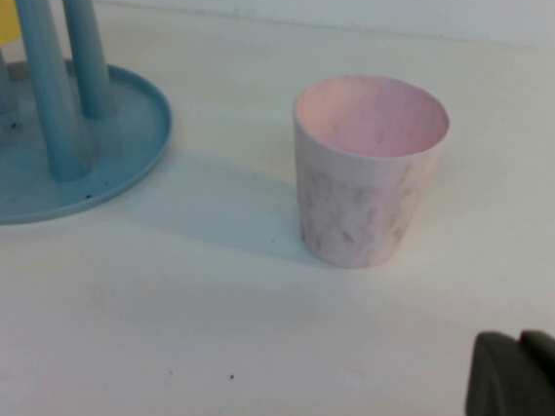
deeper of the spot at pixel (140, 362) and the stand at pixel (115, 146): the stand at pixel (115, 146)
